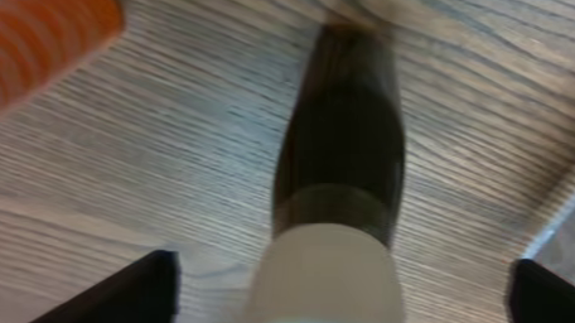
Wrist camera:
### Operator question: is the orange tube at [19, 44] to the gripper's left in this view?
yes

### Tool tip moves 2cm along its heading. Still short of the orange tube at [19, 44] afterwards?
yes

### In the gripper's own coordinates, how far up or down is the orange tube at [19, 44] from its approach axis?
up 1.8in

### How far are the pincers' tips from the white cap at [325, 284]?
1.2in

